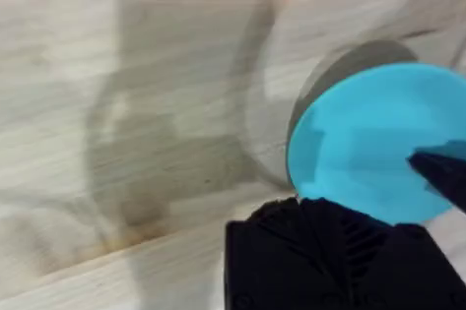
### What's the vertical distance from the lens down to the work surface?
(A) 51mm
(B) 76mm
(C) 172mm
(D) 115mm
C

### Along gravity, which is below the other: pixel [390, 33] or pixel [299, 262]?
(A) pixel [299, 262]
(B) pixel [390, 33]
B

